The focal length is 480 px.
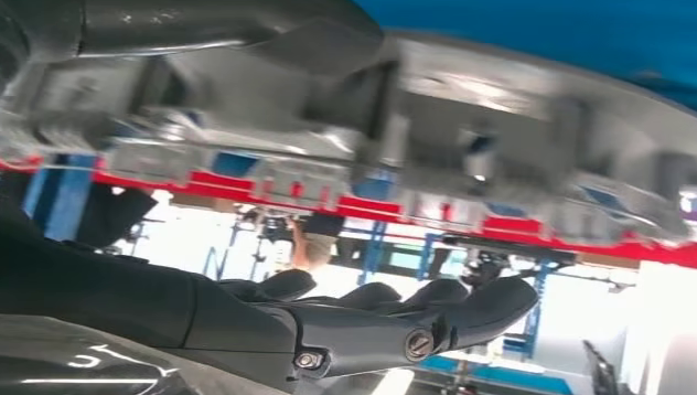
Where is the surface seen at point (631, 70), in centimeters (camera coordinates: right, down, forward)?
(9.7, -4.4, 15.7)

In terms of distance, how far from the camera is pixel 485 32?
0.529ft

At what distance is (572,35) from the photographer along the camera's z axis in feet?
0.514

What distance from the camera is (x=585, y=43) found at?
15.7 cm

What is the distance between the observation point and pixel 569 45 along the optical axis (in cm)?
15.8

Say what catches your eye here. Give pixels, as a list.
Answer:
- hubcap [519, 130]

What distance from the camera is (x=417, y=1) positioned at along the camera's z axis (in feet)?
0.538

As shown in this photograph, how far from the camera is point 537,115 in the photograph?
0.152 m

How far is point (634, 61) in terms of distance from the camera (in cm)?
15.6

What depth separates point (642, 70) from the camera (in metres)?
0.157
